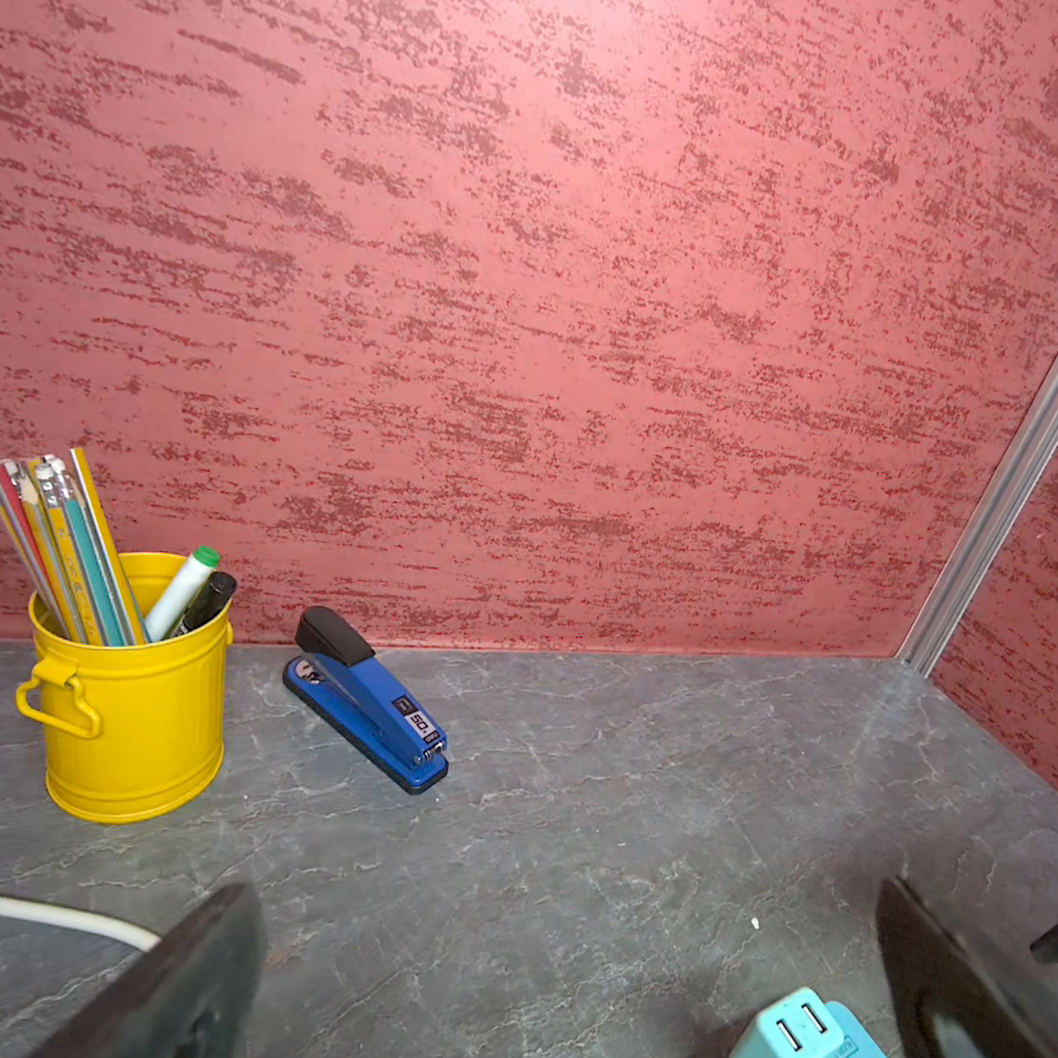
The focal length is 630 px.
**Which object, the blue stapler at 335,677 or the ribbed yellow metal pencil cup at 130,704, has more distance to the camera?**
blue stapler

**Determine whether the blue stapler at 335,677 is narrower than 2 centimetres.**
No.

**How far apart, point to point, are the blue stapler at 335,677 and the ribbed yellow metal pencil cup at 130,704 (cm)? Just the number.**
13.9

